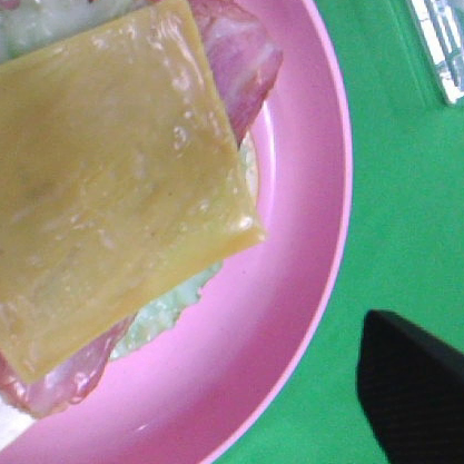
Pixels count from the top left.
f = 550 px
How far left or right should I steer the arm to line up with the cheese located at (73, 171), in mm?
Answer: Close to 23 millimeters left.
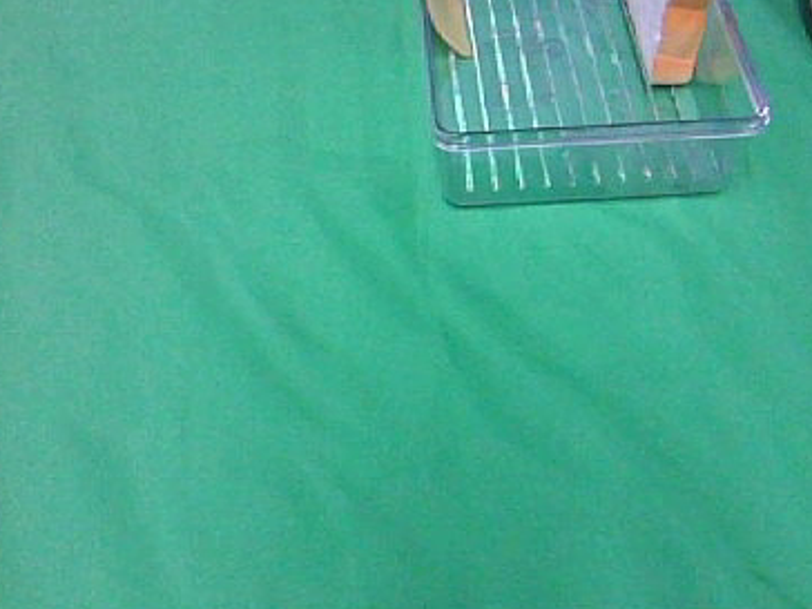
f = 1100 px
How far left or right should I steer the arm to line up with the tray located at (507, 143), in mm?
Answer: Close to 37 millimeters right.
